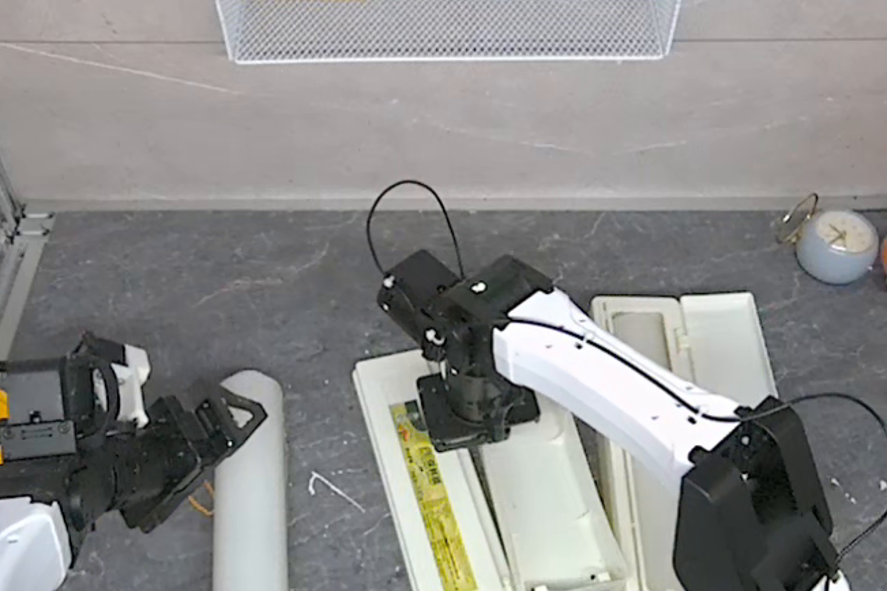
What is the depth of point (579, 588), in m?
0.844
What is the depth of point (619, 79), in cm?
112.3
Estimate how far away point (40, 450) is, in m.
0.680
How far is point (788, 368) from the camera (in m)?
1.082
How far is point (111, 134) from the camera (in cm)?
118.7
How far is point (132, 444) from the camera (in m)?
0.757
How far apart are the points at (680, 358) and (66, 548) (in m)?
0.615
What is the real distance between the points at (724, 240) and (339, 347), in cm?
48.2
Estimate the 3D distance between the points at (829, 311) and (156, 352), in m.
0.759
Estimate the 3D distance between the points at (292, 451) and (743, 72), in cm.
65.0
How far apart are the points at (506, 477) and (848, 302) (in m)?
0.476
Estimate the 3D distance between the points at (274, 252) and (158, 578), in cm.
41.5
